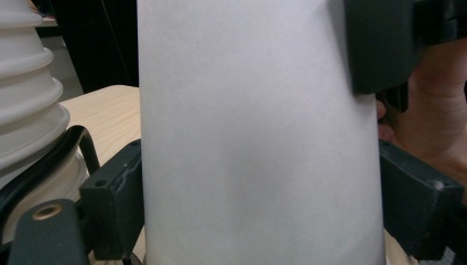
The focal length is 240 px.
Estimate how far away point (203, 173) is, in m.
0.053
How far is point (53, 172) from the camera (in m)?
0.088
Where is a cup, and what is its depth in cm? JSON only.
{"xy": [259, 145], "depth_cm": 4.9}
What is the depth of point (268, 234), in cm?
5.1
